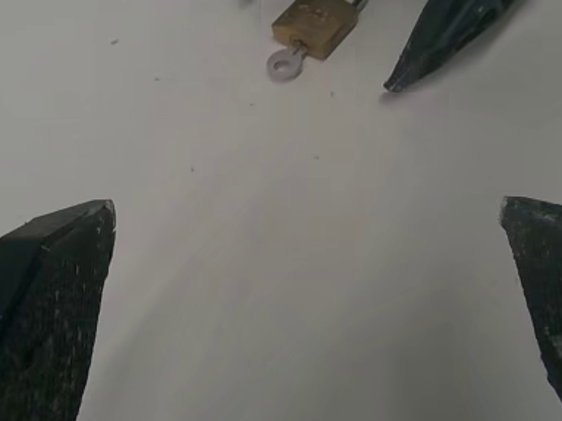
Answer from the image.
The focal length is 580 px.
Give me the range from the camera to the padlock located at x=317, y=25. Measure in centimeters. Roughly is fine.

21 centimeters.

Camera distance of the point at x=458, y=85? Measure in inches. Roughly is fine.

8 inches.

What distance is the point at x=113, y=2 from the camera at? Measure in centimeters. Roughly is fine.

24 centimeters.

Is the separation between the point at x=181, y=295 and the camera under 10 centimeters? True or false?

False.

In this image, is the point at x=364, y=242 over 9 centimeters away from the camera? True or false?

True.

